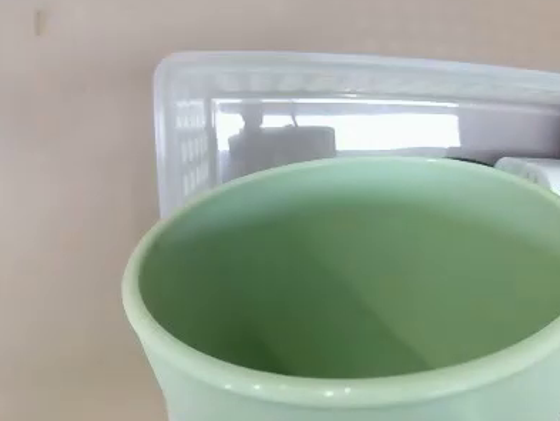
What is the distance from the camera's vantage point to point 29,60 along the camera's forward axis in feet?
0.779

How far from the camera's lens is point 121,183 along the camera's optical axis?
9.95 inches

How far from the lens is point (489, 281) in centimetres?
10.9

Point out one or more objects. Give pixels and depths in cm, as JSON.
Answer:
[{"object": "white perforated plastic basket", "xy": [185, 126], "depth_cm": 18.0}, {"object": "matt table", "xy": [6, 267], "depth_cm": 25.8}]

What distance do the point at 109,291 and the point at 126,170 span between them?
6.5 centimetres

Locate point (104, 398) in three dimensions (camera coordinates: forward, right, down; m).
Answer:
(0.276, -0.104, 0.107)

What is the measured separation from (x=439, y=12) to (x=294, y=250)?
7.14 inches

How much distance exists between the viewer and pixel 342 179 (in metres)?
0.119

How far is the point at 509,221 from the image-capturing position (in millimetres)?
102

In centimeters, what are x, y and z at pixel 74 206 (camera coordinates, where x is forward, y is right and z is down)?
(25.4, -10.6, -0.4)

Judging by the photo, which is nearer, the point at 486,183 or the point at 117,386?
the point at 486,183

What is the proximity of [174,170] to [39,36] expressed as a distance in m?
0.127

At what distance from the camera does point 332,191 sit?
0.393 ft

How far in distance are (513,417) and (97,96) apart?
0.236 metres

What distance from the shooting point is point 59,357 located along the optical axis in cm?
26.9

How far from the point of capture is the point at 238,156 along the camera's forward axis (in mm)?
252

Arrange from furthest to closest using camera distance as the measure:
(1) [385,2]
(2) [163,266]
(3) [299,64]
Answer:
(1) [385,2] → (3) [299,64] → (2) [163,266]

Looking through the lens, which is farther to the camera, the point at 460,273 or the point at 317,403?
the point at 460,273
